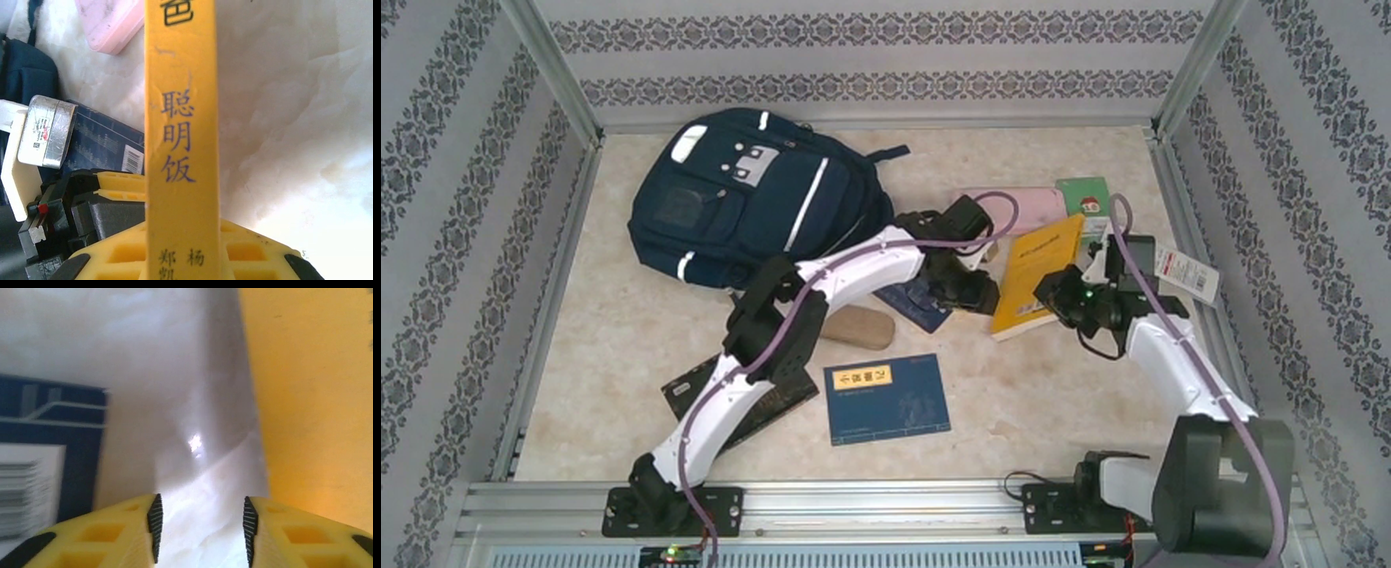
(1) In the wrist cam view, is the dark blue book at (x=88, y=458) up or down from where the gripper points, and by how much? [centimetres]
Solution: 2.4 cm up
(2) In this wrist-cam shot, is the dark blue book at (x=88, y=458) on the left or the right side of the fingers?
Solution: Left
